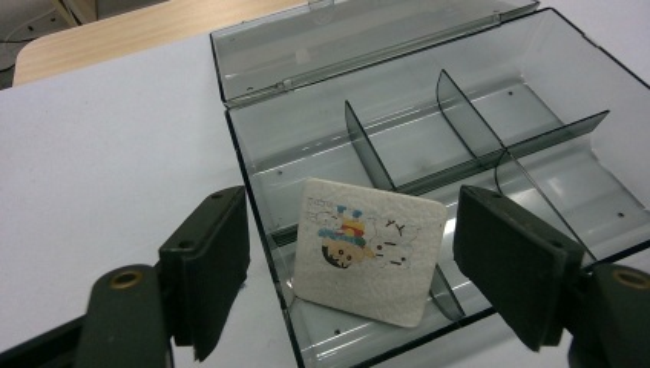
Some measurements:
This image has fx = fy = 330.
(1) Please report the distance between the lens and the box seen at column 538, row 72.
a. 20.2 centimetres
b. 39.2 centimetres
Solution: a.
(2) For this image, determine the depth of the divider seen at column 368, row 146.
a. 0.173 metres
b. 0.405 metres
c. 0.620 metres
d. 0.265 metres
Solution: a.
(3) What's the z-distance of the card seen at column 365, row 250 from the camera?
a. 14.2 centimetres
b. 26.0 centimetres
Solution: a.
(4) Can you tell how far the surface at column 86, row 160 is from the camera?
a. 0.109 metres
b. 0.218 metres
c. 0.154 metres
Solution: b.
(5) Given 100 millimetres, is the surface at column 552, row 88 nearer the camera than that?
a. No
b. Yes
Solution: a.
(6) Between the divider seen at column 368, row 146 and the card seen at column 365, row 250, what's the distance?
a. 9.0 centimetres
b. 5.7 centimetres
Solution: b.
